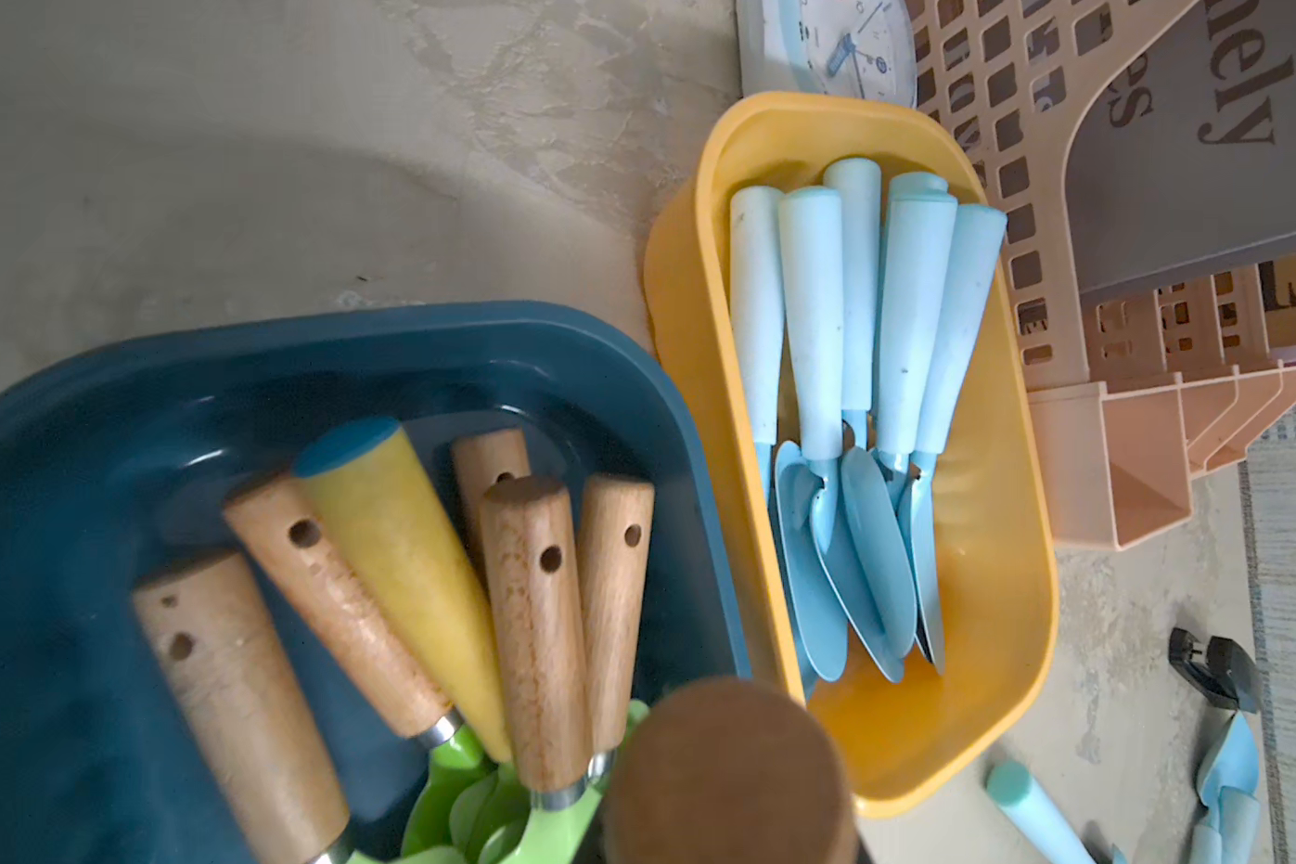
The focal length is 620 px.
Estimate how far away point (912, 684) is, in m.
0.284
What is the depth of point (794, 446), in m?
0.261
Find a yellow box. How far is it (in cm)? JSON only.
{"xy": [909, 730], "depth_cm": 25.7}
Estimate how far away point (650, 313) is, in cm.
25.2
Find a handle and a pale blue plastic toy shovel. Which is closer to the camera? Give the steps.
Handle: pixel (198, 607), depth ≈ 14.5 cm
Pale blue plastic toy shovel: pixel (977, 239), depth ≈ 26.1 cm
Compare the depths: 14.5 < 26.1
Closer to the camera: handle
